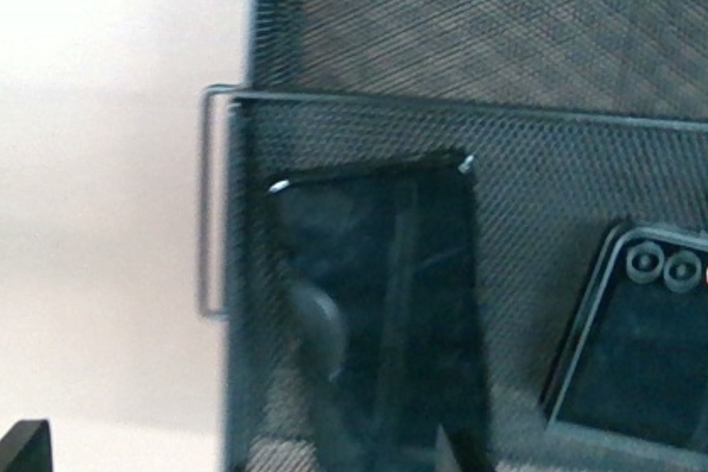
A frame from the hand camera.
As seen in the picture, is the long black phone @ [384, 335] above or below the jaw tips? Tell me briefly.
The long black phone @ [384, 335] appears above the jaw tips in the picture.
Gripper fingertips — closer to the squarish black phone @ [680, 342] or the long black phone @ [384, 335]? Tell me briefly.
The long black phone is nearest.
